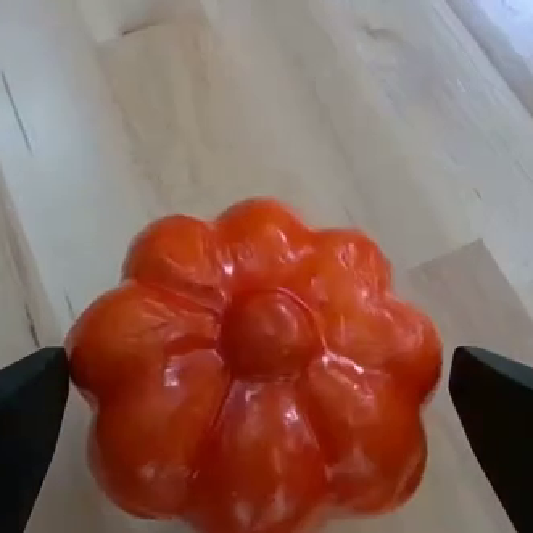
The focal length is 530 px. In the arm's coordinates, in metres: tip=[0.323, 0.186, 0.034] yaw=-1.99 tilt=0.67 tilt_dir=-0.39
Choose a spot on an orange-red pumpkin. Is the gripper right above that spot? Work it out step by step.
Orange-red pumpkin: at (256, 374)
Where the gripper would land: (273, 375)
Gap right in the picture ≈ -0.004 m
Gap up in the picture ≈ -0.001 m
Picture right, in the arm's axes = (cos(yaw), sin(yaw)) = (cos(-1.99), sin(-1.99)) = (-0.407, -0.913)
Picture up, in the arm's axes = (-sin(yaw), cos(yaw)) = (0.913, -0.407)
Move = gap right × picture right + gap up × picture up = -0.004 × (-0.407, -0.913) + (-0.001) × (0.913, -0.407) = (0.001, 0.004) m
Target = tip + move = (0.323, 0.186) + (0.001, 0.004) = (0.324, 0.190) m
Length of the move = √(0.001² + 0.004²) = 0.004 m
Lined up (within 0.02 m)? 0.004 < 0.02, so yes
